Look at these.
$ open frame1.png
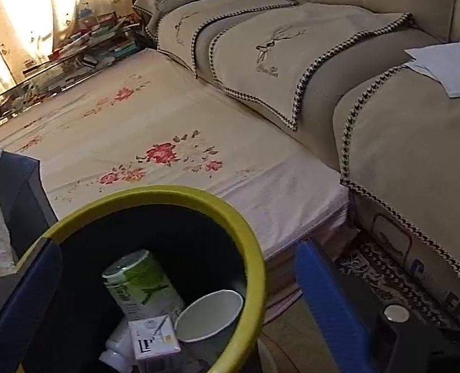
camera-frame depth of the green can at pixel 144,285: 32.1 centimetres
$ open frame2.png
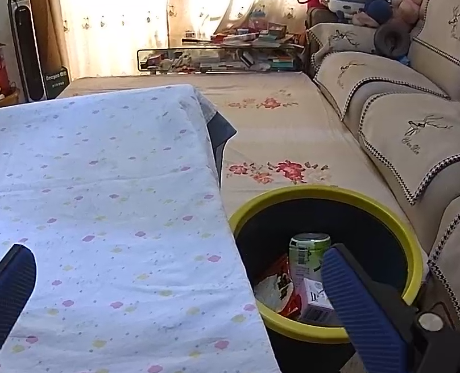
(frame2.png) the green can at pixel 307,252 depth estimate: 44.3 centimetres
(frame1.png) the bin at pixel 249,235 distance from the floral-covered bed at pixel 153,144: 111.7 centimetres
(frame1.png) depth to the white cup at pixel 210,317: 33.0 centimetres
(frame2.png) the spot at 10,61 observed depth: 213.4 centimetres
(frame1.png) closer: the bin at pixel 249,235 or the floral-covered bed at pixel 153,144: The bin
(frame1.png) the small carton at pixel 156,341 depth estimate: 27.9 centimetres
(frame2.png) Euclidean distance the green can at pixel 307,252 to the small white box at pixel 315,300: 7.3 centimetres
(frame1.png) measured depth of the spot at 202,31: 139.2 centimetres
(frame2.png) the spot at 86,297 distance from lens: 25.5 centimetres
